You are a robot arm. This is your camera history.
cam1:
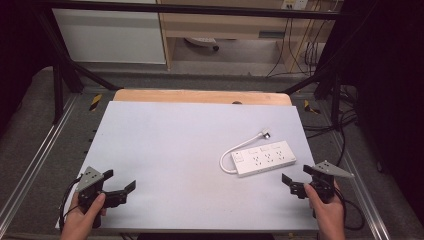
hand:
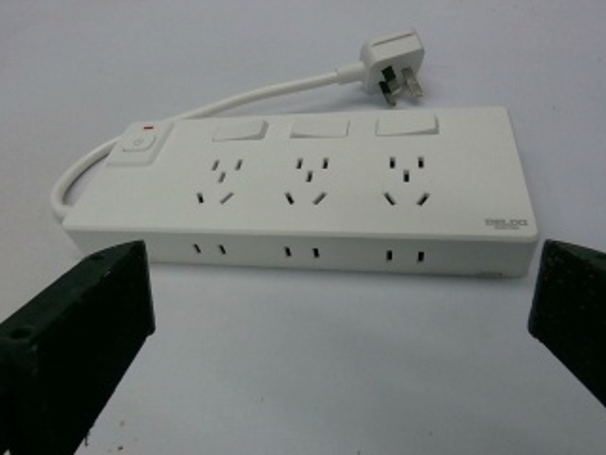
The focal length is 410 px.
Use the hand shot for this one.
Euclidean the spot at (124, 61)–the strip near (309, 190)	10.9in
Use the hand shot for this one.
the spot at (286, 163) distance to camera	7.9in
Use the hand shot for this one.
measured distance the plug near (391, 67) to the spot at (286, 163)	4.0in
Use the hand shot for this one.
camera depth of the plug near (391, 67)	9.7in
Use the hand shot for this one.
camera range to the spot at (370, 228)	6.6in
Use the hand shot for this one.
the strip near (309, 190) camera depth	7.4in
